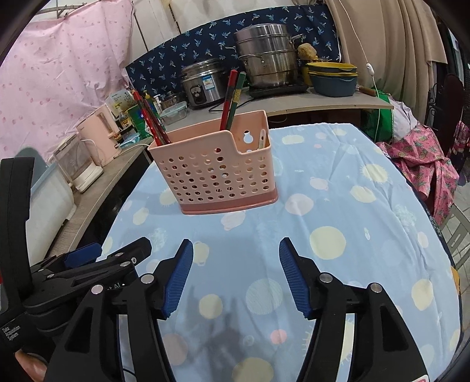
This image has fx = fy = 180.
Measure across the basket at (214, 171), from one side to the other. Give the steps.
Actual span ≈ 16.0 cm
Opposite edges: (205, 122), (224, 212)
Apparent span = sqrt((224 - 205)^2 + (212 - 122)^2) = 92 px
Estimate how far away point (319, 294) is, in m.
0.066
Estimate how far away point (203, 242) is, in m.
0.285
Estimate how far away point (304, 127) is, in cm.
49.0
